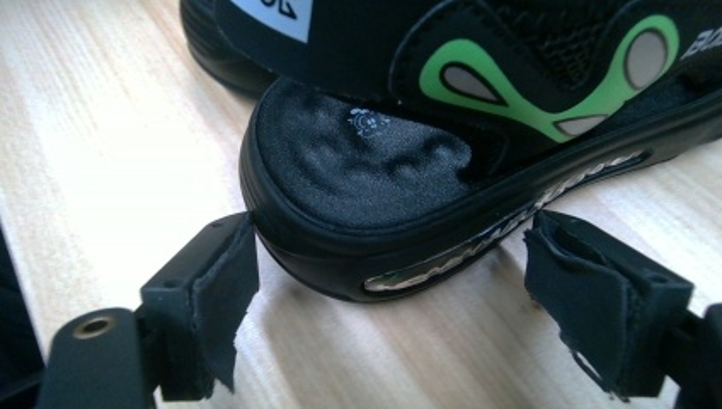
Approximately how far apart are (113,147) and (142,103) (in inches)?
0.83

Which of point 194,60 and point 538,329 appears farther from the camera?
point 194,60

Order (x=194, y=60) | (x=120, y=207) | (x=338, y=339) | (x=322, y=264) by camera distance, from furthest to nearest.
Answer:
(x=194, y=60) > (x=120, y=207) > (x=338, y=339) > (x=322, y=264)

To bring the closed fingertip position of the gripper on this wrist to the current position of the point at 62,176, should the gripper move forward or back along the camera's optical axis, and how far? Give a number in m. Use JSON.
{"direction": "forward", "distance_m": 0.022}

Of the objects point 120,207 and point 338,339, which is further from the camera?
point 120,207

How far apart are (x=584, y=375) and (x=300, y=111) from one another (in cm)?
10.2

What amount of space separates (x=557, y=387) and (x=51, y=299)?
0.492 feet

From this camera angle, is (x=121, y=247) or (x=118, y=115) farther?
(x=118, y=115)

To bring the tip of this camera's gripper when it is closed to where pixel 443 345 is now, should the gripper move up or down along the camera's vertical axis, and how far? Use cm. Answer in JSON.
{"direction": "down", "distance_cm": 3.2}

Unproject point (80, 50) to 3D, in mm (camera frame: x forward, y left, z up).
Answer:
(161, 122, 67)

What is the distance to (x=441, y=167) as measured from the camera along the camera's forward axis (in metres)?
0.098

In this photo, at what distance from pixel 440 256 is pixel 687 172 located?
91 mm

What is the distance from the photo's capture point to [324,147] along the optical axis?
103 millimetres

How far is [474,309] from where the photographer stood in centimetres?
10.3

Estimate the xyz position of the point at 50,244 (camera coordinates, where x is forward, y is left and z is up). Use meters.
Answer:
(0.123, 0.104, -0.013)

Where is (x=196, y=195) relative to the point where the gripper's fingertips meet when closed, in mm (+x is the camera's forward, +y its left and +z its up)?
(13, 64, 10)

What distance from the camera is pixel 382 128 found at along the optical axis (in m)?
0.104

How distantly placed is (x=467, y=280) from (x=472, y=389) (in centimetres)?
2.9

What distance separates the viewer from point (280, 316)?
0.350 ft

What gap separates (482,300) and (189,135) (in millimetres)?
116

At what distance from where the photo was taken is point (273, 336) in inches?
4.12

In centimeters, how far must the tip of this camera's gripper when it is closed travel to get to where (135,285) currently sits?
8.1

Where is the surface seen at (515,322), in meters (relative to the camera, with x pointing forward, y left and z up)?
(0.103, -0.043, -0.033)

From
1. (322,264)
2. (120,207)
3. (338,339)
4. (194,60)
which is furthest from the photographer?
(194,60)

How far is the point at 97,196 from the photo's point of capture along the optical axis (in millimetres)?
129

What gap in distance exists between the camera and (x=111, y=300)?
11.3cm

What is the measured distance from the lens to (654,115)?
3.98 inches
